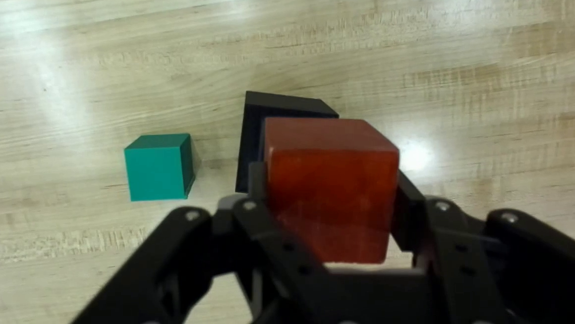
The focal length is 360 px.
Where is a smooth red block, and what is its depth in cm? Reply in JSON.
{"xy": [332, 189], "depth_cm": 14.1}
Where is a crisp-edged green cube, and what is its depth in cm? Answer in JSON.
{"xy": [155, 174], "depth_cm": 28.6}
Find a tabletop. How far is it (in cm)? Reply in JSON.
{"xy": [436, 65], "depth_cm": 30.8}
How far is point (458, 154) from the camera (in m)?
0.33
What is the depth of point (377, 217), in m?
0.14
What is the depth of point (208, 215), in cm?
11.6
